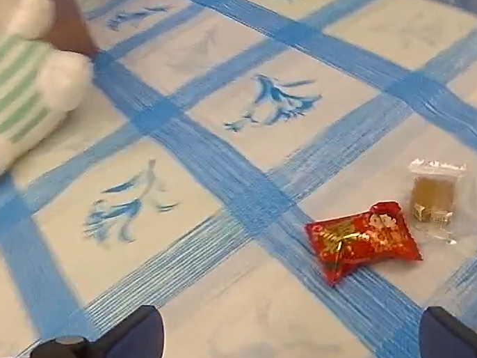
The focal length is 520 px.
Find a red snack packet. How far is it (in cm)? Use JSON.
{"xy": [346, 242], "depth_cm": 23.1}
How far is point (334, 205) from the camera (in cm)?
26.1
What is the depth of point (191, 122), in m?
0.323
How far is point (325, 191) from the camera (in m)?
0.268
